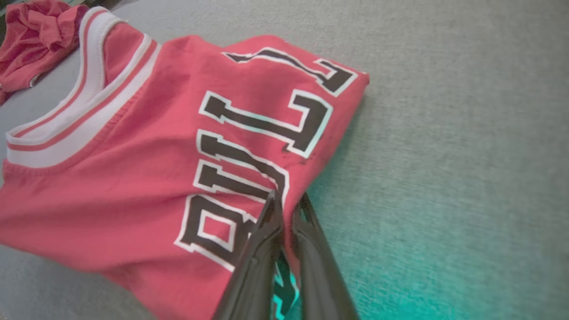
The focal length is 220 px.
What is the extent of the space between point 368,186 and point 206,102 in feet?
0.281

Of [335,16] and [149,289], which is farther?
[335,16]

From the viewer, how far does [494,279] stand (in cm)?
7.8

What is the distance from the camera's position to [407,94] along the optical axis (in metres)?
0.119

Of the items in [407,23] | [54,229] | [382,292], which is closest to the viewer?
[382,292]

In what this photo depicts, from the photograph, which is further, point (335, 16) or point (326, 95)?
point (335, 16)

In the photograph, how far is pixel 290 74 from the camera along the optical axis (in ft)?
0.319

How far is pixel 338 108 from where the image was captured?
9.8 cm

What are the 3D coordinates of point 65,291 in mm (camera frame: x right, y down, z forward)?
(-140, 72, 132)

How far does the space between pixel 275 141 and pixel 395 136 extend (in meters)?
0.062

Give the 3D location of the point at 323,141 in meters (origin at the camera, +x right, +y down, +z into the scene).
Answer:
(0.017, -0.016, 0.093)

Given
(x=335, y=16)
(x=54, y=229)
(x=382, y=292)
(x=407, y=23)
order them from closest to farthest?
(x=382, y=292), (x=54, y=229), (x=407, y=23), (x=335, y=16)

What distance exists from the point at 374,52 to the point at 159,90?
0.133 meters

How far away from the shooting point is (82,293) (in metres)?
0.128

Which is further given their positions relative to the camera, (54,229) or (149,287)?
(54,229)

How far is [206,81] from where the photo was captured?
0.104m

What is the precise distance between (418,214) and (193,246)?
0.318ft

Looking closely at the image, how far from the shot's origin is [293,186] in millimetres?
88

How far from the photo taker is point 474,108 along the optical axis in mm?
106

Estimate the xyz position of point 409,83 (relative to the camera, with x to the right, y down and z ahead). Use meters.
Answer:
(0.071, -0.054, 0.122)

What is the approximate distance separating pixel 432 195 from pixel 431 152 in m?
0.022

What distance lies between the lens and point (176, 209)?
10.2 cm

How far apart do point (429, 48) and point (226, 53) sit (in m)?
0.122
